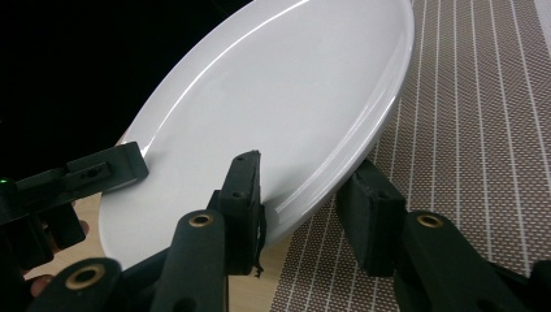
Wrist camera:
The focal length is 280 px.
### Could you estimate how far the grey striped placemat seen at column 468, row 130 is from the camera? No need to be exact. Tell me briefly.
Roughly 176 mm.

### Could you estimate how far pixel column 365, row 217 is from the camera? No need to be exact. Tell me briefly.
Roughly 74 mm.

### Could you estimate how far the plate seen at column 273, row 111 is from the camera? No need to be exact. Tell me briefly.
Roughly 163 mm.

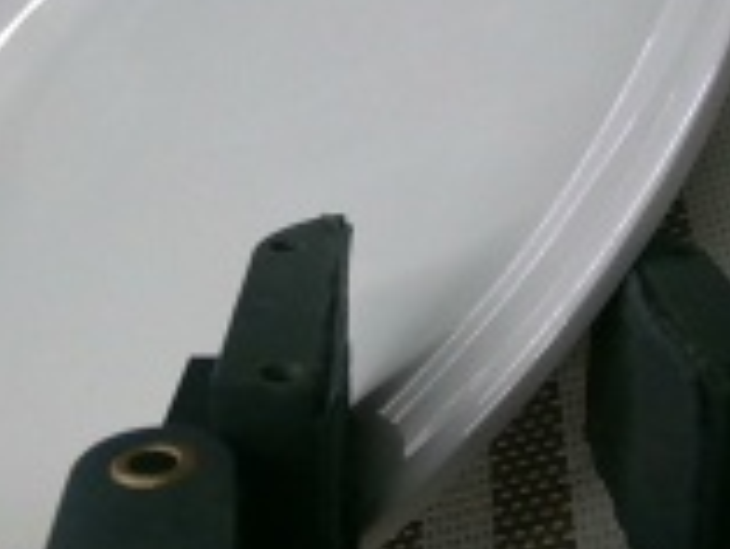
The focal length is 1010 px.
### Could you estimate how far pixel column 309, row 495 is from the camera? No need to be exact. Tell me briefly.
Roughly 74 mm.

### Could you estimate how far the plate seen at column 332, row 76 is from the camera? No need to be exact. Tell me briefly.
Roughly 175 mm.

### Could you estimate how far pixel column 25, row 267 is from the camera? No need to be exact. Tell me briefly.
Roughly 194 mm.

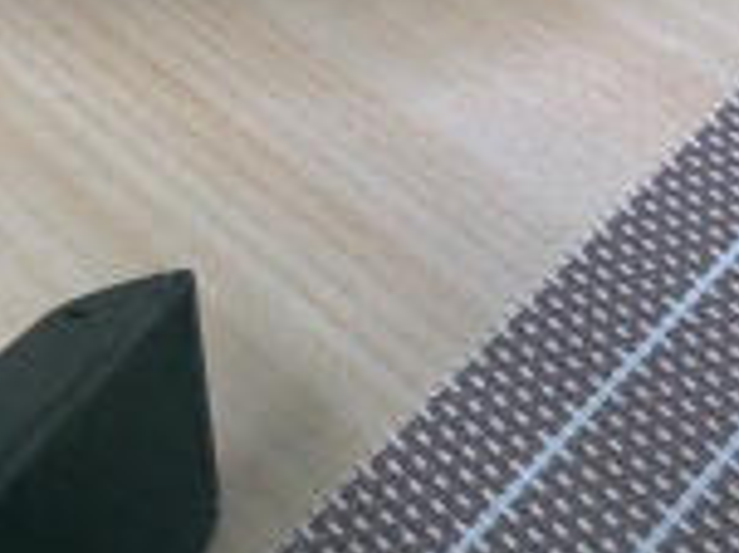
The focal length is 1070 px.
### Could you estimate how far pixel column 75, row 100 is from the camera? No need to be exact. Tell me briefly.
Roughly 130 mm.

### Could you estimate how far pixel column 90, row 90 is from the camera? No need to be exact. Tell me briefly.
Roughly 131 mm.

### Could you estimate how far pixel column 119, row 486 is from the camera? No need to be exact. Tell me briefly.
Roughly 74 mm.

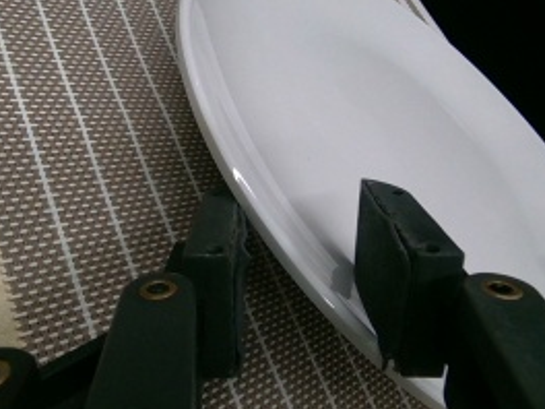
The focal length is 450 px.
### Could you estimate how far the plate seen at column 407, row 127 is from the camera? No need to be exact. Tell me briefly.
Roughly 197 mm.

### Could you estimate how far pixel column 114, row 17 is from the camera? No need to be exact. Tell me briefly.
Roughly 139 mm.

### Could you estimate how far pixel column 209, row 236 is from the camera? No need to be exact. Tell me briefly.
Roughly 77 mm.

